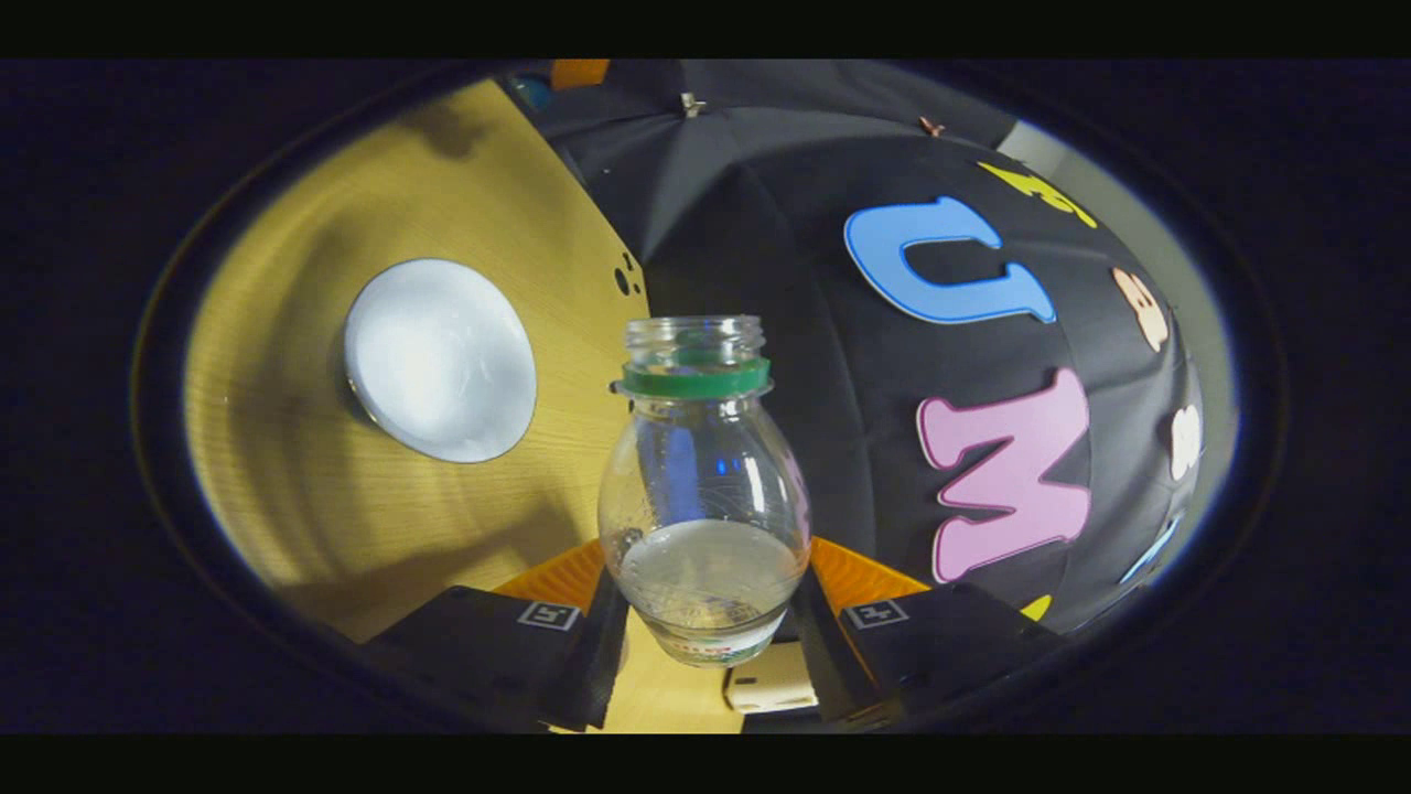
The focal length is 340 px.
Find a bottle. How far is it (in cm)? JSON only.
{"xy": [702, 497], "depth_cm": 8.4}
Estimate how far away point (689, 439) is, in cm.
8.4
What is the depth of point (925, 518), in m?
0.360
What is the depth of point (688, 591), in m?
0.086
